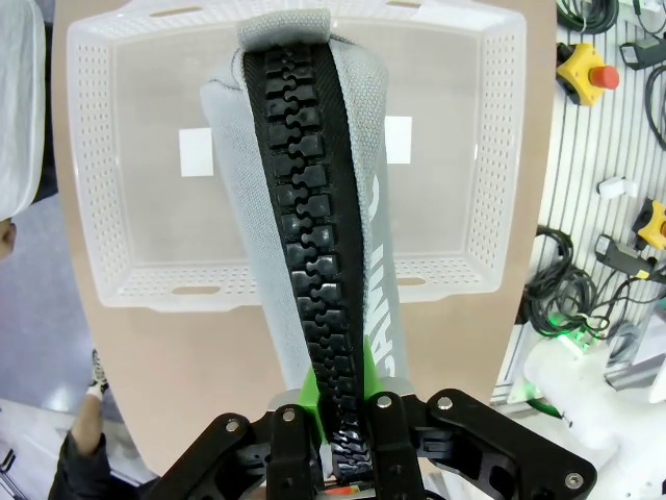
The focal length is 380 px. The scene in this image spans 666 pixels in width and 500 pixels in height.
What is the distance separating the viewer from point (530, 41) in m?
0.346

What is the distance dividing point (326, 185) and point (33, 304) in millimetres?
1899

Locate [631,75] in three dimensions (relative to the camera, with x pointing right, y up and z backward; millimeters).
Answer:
(539, 329, -475)

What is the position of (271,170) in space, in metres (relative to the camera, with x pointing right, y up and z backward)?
(-0.016, 0.022, -0.092)

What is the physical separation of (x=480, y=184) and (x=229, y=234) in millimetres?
282

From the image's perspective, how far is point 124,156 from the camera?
1.178ft

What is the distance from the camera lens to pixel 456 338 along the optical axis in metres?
0.492

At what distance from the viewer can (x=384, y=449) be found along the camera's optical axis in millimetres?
86

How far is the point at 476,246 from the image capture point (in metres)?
0.414

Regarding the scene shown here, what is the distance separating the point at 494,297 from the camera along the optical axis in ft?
1.549

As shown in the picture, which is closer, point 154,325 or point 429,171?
point 429,171

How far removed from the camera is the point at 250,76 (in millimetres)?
92

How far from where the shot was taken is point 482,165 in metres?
0.384

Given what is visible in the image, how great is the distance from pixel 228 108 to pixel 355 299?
0.082 meters

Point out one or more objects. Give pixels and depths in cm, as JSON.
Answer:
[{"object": "pouch", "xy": [313, 251], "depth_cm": 9.5}]

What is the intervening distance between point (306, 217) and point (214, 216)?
32.8cm

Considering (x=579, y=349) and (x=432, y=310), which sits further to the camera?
(x=579, y=349)

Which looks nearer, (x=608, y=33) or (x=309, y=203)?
(x=309, y=203)
